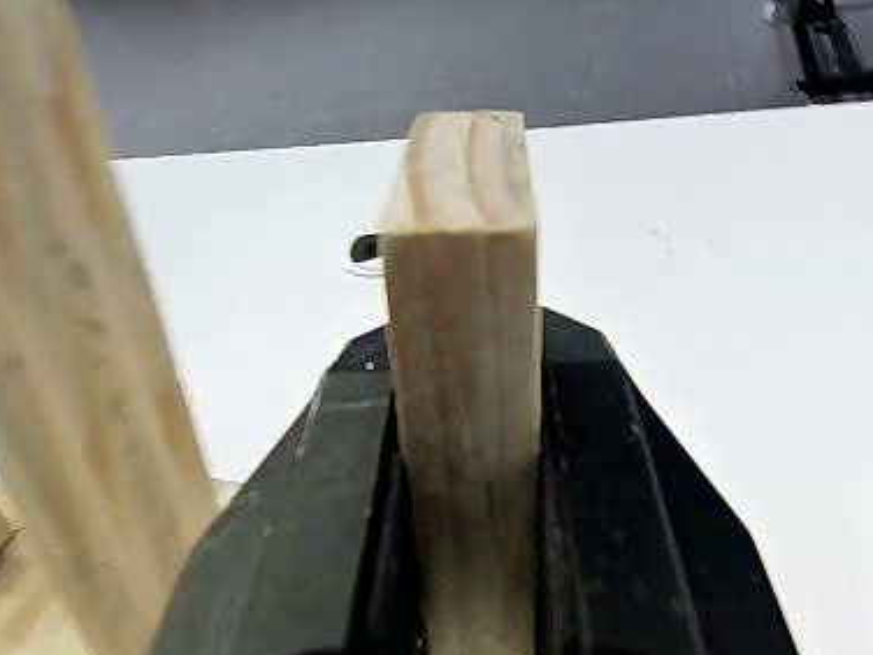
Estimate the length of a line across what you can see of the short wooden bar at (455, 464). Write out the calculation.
True span ≈ 1.2 cm
Endpoints: (407, 467), (537, 460)
Span in pixels = sqrt((537 - 407)^2 + (467 - 460)^2) = 130 px
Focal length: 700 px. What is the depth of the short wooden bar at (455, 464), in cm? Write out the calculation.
Distance = focal length * true span / span in pixels = 700 * 1.2 / 130 = 6.5 cm
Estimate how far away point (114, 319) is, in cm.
13.5
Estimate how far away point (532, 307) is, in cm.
6.1
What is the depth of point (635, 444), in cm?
6.6
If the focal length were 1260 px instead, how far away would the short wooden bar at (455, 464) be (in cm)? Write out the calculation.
Distance = focal length * true span / span in pixels = 1260 * 1.2 / 130 = 11.6 cm
